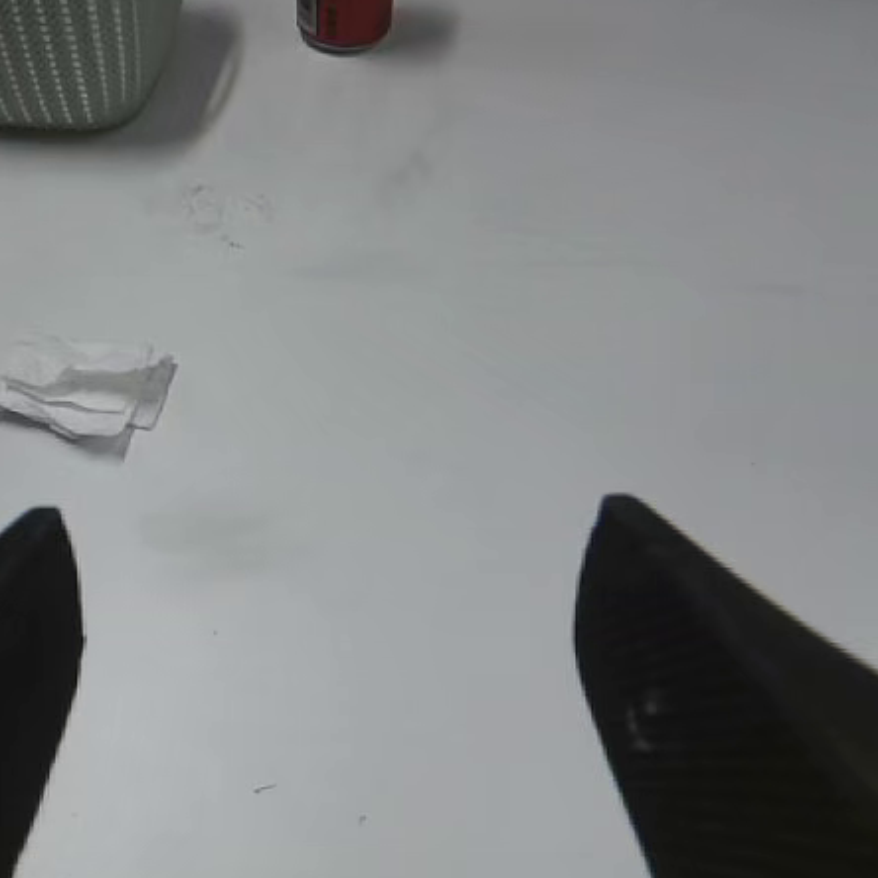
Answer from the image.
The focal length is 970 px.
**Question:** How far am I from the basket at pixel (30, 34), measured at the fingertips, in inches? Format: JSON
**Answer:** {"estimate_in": 12}

